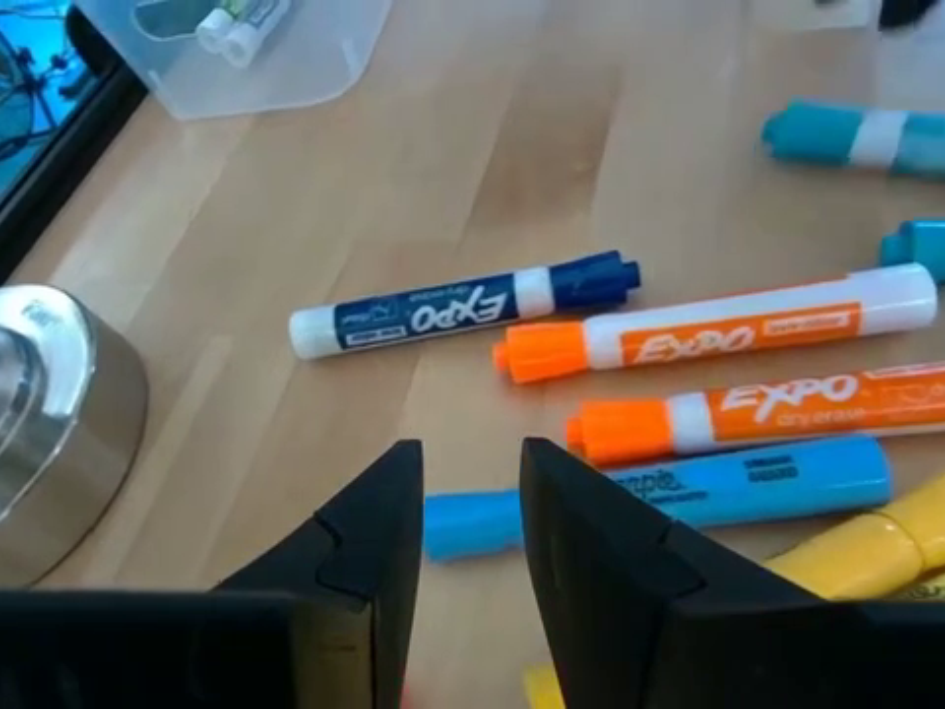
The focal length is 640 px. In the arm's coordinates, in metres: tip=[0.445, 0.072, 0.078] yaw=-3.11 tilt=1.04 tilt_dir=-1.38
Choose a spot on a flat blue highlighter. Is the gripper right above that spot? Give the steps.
Flat blue highlighter: pixel (686, 491)
Going straight down, the gripper lands at: (536, 611)
Error right in the image: about 0.043 m
Error up in the image: about 0.022 m
Image right, in the arm's axes = (cos(yaw), sin(yaw)) = (cos(-3.11), sin(-3.11)) = (-1.000, -0.032)
Image up, in the arm's axes = (-sin(yaw), cos(yaw)) = (0.032, -1.000)
Move = error right * image right + error up * image up = 0.043 * (-1.000, -0.032) + 0.022 * (0.032, -1.000) = (-0.042, -0.023) m
Target = tip + move = (0.445, 0.072) + (-0.042, -0.023) = (0.403, 0.049) m
Length of the move = sqrt((-0.042)^2 + (-0.023)^2) = 0.048 m
Lined up (within 0.02 m)? 0.048 >= 0.02, so no
